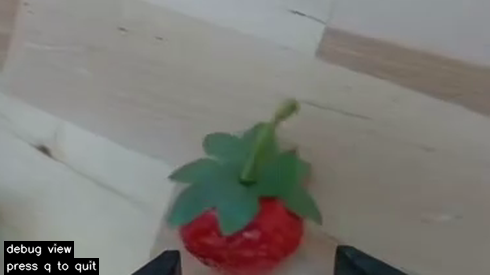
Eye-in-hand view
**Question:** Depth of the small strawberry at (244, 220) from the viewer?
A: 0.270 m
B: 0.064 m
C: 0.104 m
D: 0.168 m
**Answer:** C

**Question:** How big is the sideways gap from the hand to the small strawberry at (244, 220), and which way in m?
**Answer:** 0.003 m to the left.

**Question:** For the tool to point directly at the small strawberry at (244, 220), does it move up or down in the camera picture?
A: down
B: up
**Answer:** B

